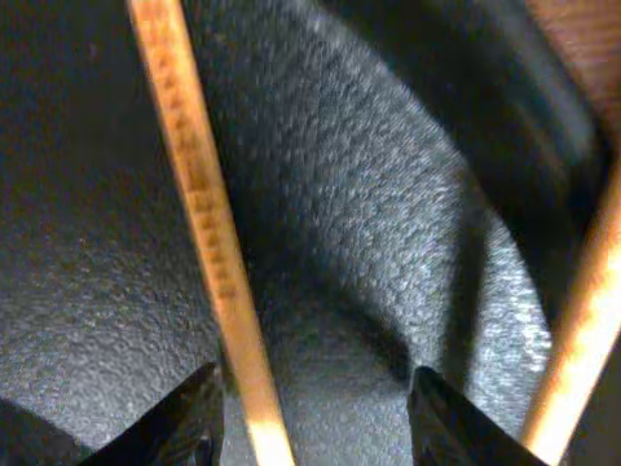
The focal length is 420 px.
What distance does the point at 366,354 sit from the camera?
96mm

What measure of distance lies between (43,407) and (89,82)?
7.7 cm

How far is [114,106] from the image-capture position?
0.078 metres

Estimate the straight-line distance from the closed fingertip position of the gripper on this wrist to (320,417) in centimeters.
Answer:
1.1

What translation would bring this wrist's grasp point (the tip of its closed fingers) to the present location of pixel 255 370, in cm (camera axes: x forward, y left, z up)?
(-0.1, 1.3, 0.4)

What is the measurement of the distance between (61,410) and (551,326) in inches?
4.63

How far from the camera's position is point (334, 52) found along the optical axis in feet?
0.250

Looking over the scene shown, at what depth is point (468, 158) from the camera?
8.3cm

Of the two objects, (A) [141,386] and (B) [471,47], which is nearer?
(B) [471,47]

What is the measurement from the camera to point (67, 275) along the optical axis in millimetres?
89

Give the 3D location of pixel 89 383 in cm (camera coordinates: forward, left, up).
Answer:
(9.9, 5.2, -3.6)

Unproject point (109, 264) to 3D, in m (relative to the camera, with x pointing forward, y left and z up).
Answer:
(0.088, 0.042, -0.007)

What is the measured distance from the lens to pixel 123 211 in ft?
0.278

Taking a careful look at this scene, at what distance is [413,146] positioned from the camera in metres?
0.082

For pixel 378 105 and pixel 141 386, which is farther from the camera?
pixel 141 386

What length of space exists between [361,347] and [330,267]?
0.069 ft

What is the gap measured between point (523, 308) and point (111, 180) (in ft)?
0.300

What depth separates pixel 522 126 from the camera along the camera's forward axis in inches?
3.18

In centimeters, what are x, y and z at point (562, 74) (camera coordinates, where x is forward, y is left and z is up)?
(7.8, -4.8, 3.0)

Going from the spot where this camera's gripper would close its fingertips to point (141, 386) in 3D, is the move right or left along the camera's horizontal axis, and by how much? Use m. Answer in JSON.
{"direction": "left", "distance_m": 0.041}

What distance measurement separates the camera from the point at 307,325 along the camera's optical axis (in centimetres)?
9.3

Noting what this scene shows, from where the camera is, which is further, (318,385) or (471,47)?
(318,385)

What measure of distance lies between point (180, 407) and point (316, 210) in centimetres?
4.4
